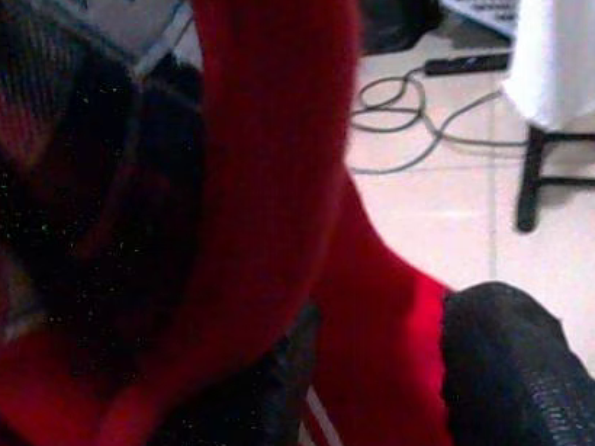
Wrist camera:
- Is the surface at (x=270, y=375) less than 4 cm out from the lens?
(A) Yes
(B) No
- (B)
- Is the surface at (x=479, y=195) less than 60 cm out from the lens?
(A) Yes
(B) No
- (B)
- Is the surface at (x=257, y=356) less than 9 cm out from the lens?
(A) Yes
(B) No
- (A)
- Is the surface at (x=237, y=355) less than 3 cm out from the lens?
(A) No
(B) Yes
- (A)
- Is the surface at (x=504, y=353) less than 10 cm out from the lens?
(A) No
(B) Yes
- (B)
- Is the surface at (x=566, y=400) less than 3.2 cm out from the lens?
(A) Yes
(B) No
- (B)
